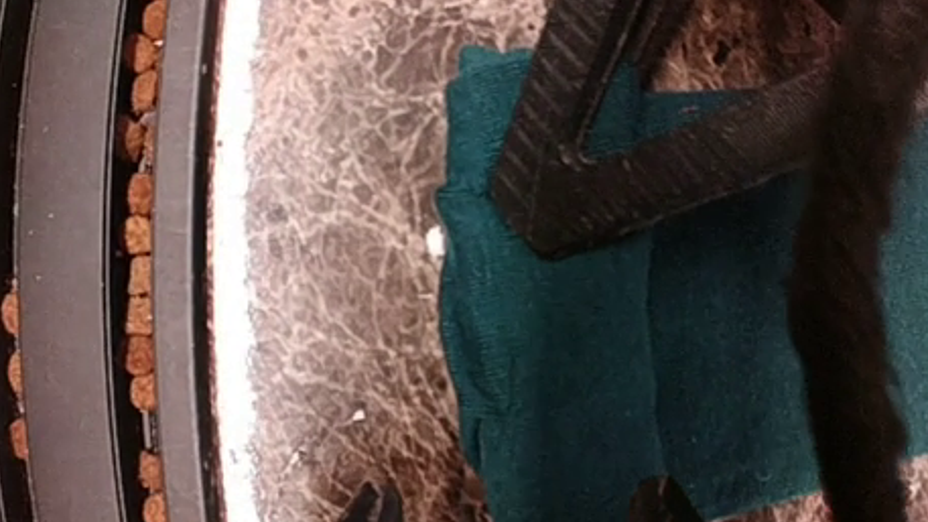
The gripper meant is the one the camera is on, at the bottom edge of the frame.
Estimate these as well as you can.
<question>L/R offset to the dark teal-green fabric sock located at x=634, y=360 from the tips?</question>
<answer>Right: 0.8 inches</answer>
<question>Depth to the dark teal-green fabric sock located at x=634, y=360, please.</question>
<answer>Roughly 4.7 inches</answer>
